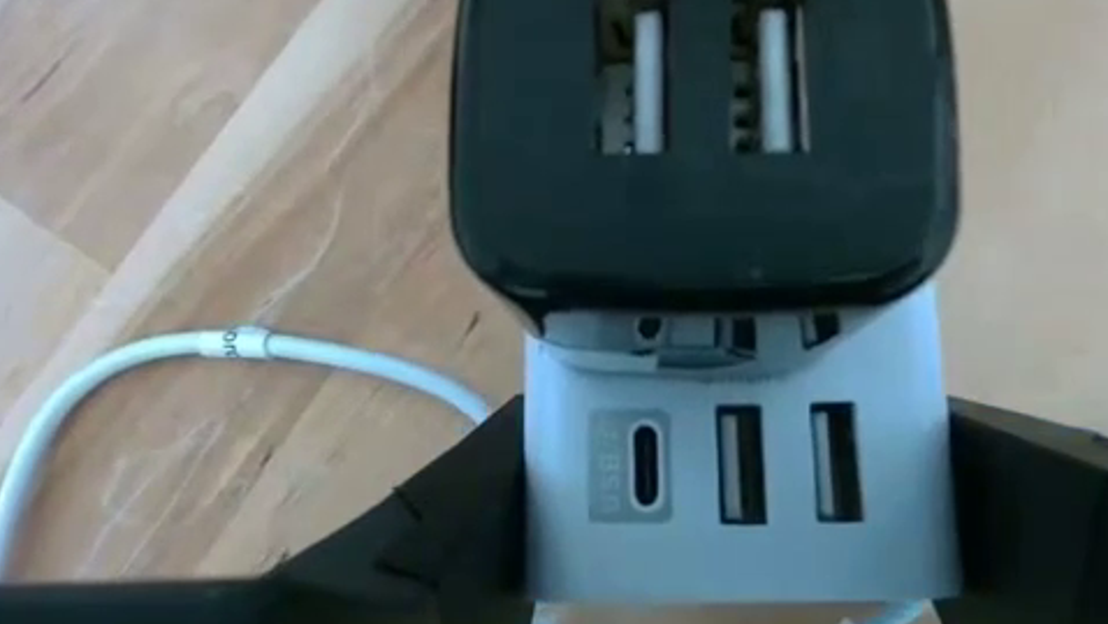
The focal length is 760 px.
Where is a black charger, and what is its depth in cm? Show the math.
Position in the image: (701, 96)
Endpoints: (453, 102), (953, 102)
Size in the image = 953 − 453 = 500 px
True size ≈ 3.8 cm
Distance from the camera = focal length × true size ÷ size in the image = 760 × 3.8 ÷ 500 = 5.8 cm
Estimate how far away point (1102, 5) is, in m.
0.13
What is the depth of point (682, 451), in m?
0.08
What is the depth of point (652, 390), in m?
0.08
